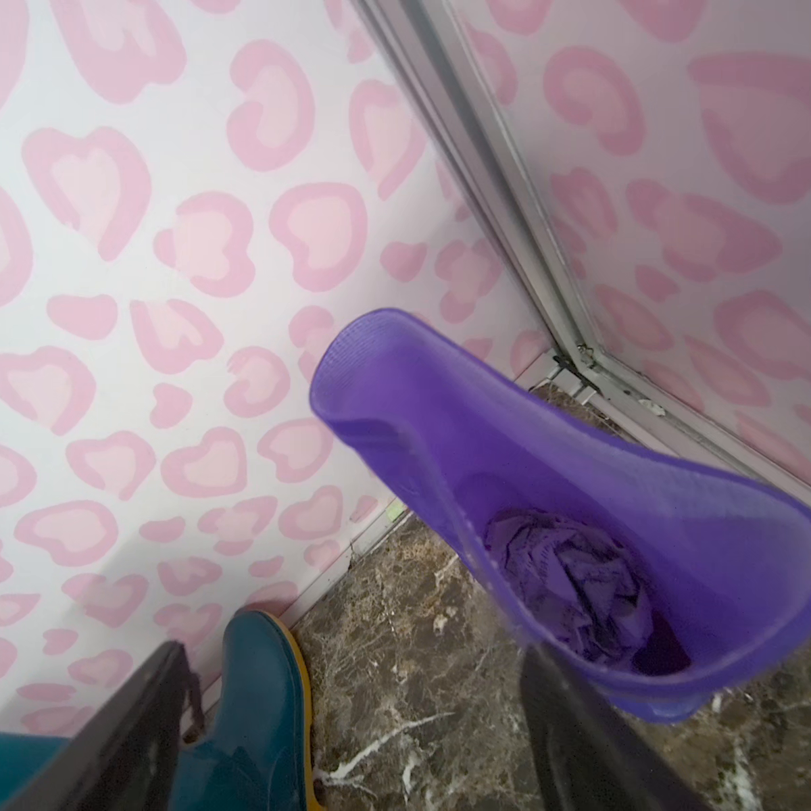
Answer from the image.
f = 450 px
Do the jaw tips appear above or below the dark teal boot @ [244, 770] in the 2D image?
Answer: above
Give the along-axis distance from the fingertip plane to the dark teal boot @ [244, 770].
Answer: 13.9 cm
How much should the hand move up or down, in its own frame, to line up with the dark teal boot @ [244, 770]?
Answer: 31.3 cm down
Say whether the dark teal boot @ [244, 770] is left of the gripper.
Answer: yes
